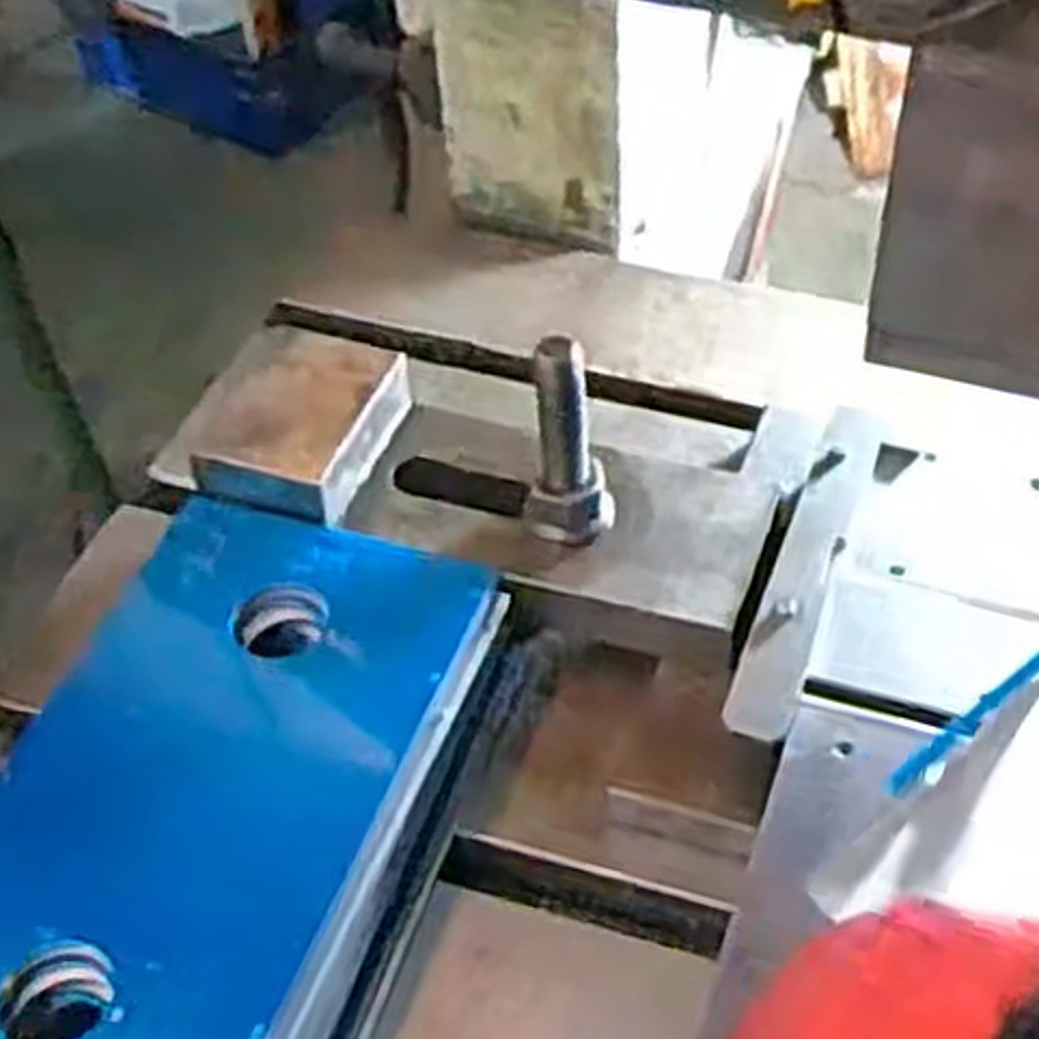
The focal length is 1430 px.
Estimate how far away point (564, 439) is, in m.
0.589
